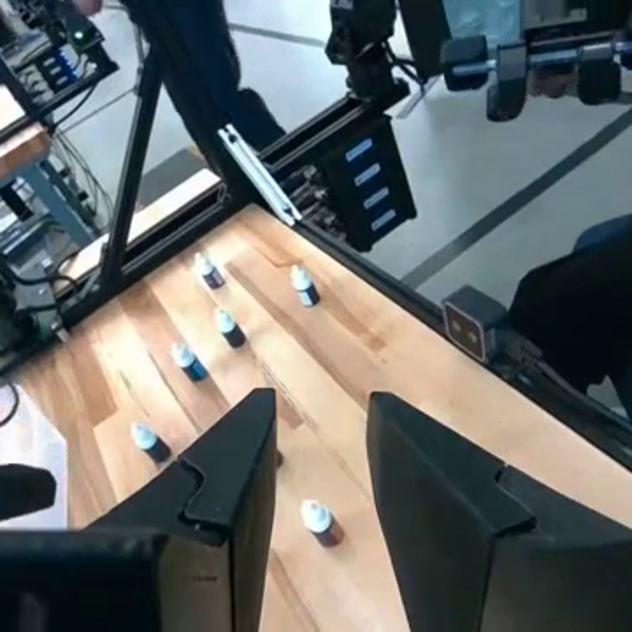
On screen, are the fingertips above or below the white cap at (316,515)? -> above
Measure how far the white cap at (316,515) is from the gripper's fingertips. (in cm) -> approx. 31.4 cm
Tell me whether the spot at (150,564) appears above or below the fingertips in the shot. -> below
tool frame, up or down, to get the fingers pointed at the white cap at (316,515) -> down
